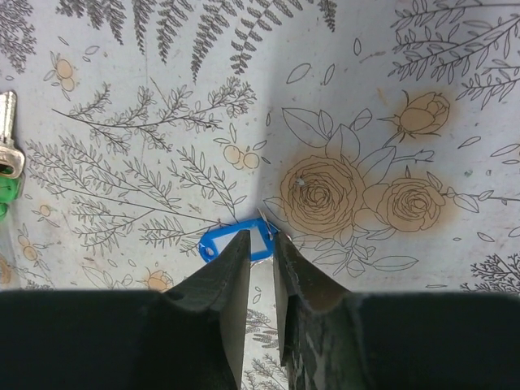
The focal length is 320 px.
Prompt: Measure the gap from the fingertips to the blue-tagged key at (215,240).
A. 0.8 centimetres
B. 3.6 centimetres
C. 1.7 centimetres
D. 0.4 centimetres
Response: B

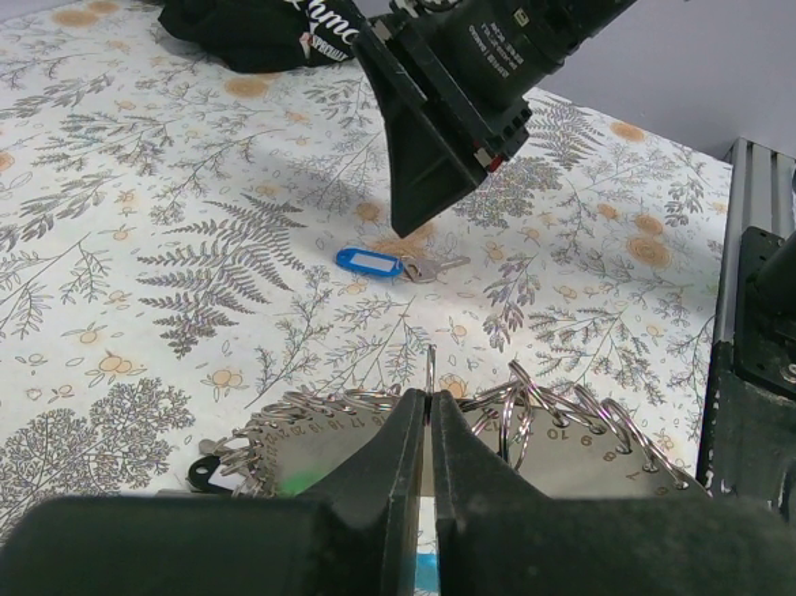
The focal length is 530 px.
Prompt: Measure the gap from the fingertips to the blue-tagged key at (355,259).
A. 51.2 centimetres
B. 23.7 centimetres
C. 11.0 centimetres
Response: B

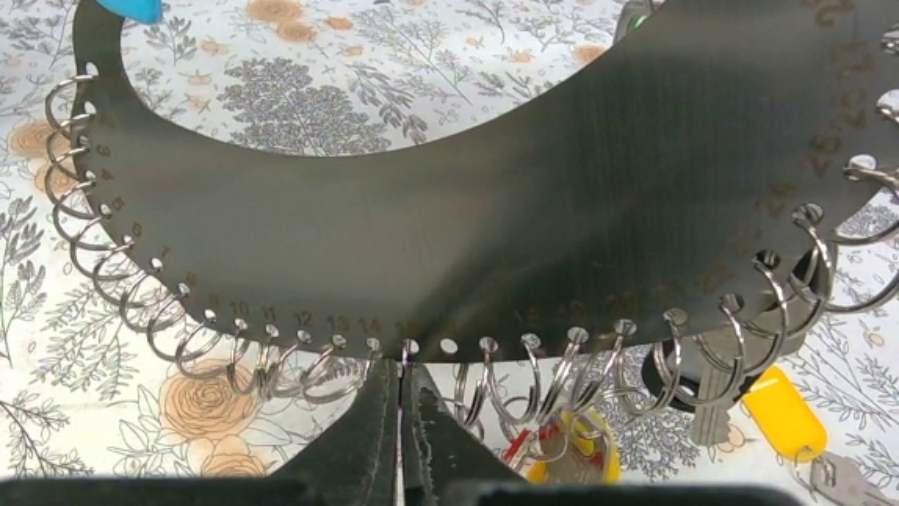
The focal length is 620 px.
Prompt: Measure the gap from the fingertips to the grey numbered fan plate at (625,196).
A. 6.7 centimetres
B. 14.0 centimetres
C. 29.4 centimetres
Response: A

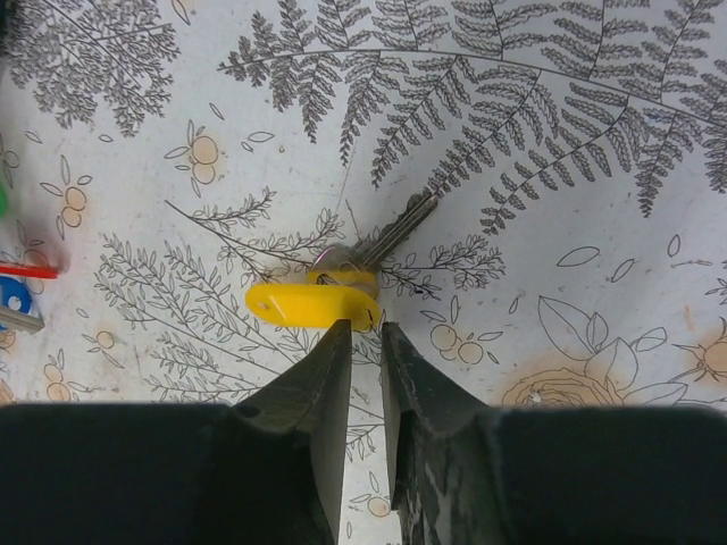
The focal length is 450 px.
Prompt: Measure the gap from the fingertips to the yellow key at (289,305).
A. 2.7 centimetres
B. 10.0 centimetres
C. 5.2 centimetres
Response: A

